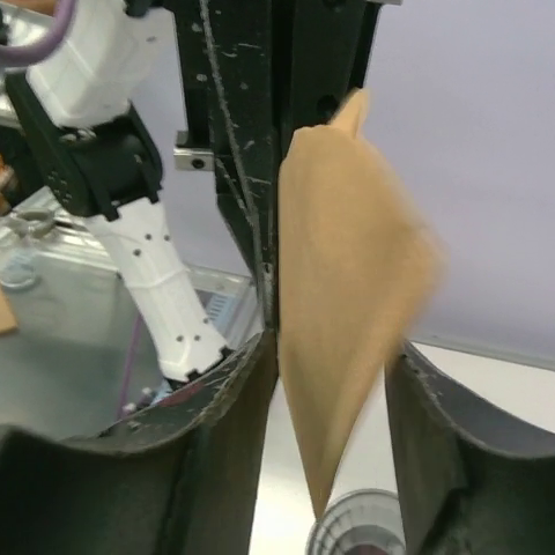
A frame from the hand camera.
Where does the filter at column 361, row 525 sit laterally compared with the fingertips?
right: 2.2 cm
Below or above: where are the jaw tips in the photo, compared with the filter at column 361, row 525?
above
